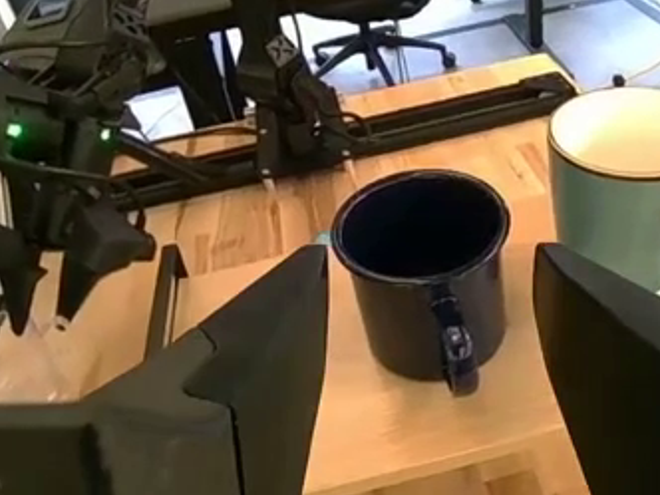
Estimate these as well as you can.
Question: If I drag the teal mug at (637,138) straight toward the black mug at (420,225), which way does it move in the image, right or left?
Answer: left

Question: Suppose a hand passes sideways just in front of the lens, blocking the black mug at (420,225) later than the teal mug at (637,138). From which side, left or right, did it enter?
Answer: right

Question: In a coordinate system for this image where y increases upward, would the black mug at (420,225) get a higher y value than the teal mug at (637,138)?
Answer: no

